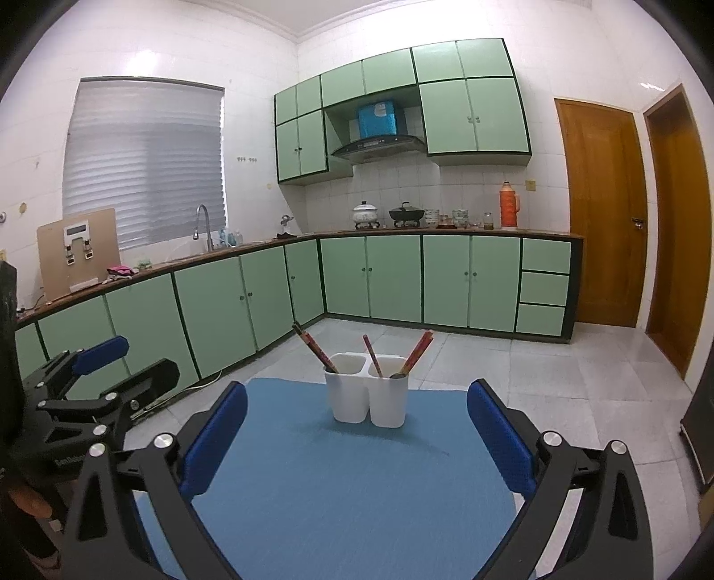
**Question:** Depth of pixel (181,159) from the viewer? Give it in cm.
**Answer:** 161.2 centimetres, roughly.

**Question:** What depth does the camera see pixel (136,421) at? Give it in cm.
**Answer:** That's 106.2 centimetres.

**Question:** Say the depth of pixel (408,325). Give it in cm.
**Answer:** That's 220.8 centimetres.

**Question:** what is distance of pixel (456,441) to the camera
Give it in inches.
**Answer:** It's 16.5 inches away.

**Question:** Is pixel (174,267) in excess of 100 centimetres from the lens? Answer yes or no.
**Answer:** yes

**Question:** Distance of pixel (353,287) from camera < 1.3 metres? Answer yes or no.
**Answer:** no

